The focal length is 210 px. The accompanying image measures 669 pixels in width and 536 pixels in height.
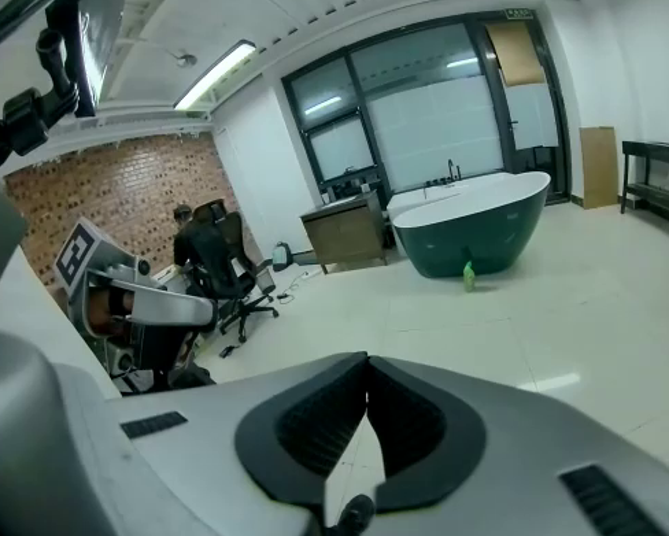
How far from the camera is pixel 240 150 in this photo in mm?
2636

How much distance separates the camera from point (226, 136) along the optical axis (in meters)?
2.603

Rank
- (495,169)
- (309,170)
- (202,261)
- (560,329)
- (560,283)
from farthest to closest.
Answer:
(309,170)
(495,169)
(202,261)
(560,283)
(560,329)

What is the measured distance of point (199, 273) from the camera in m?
1.623

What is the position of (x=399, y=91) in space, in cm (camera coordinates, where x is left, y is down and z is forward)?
(-67.5, -205.7, 183.7)

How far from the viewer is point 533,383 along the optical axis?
22.54 inches

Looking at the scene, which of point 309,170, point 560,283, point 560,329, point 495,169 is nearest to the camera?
point 560,329

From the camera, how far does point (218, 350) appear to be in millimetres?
1786

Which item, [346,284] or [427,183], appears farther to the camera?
[427,183]

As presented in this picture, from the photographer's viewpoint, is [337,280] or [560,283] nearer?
[560,283]

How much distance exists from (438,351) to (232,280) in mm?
1589

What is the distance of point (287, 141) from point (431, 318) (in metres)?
2.524

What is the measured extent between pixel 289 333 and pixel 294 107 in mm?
2752

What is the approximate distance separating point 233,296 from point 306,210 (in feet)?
4.979

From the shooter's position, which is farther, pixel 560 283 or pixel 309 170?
pixel 309 170

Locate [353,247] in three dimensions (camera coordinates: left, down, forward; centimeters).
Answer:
(-18.3, -20.7, 206.5)

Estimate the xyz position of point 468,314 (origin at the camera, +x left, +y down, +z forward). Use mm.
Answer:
(-798, 297, 1076)

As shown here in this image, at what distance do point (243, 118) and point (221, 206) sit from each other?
176.6cm

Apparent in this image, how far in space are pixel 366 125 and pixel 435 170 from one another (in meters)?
1.007

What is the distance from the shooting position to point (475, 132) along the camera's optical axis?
1754mm

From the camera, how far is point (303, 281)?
2.427m

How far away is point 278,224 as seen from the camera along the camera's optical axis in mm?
3019

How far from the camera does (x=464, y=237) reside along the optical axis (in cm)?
117.4
